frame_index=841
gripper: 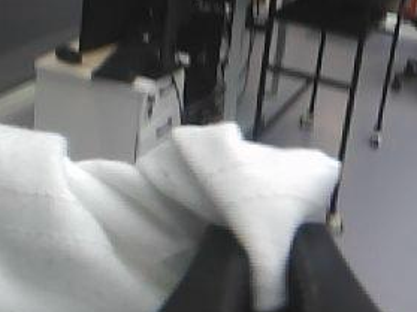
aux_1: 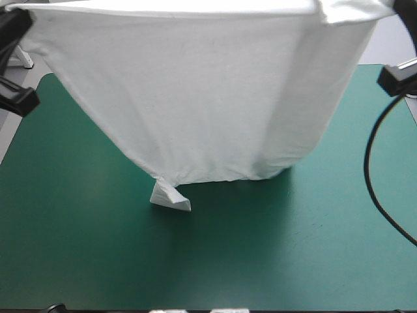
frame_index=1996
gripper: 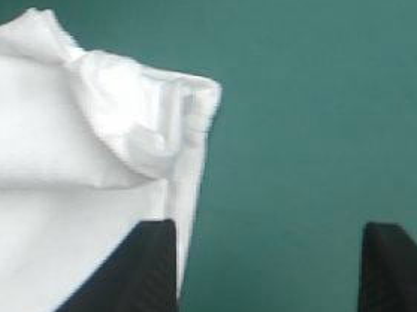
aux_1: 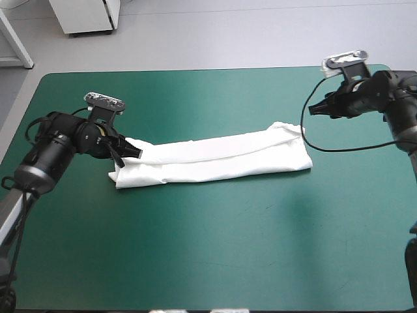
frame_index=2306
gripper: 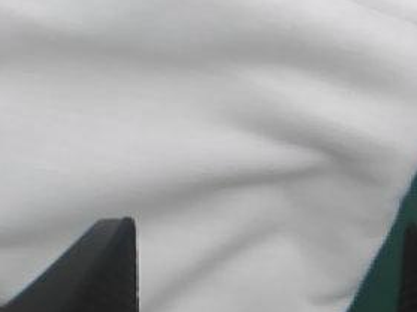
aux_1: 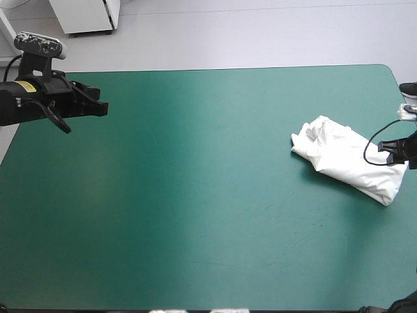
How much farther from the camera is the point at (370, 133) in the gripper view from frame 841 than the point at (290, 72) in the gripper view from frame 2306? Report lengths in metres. 3.21 m
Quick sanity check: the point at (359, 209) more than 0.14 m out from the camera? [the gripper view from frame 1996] Yes
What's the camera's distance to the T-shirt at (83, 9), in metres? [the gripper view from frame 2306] Around 0.21 m
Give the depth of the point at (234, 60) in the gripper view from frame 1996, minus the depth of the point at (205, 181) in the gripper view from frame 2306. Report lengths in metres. 0.13 m
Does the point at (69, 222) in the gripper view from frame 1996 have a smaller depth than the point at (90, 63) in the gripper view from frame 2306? No
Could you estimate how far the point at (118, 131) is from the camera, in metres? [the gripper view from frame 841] Around 2.29 m
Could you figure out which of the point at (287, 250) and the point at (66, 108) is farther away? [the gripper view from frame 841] The point at (66, 108)
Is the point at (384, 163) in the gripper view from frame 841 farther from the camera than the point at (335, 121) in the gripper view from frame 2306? Yes
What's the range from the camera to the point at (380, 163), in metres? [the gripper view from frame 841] Around 3.14 m
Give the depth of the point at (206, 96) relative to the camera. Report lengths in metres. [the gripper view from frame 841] Around 2.84 m
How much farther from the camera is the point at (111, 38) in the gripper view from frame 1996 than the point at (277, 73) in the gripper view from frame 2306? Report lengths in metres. 0.14 m
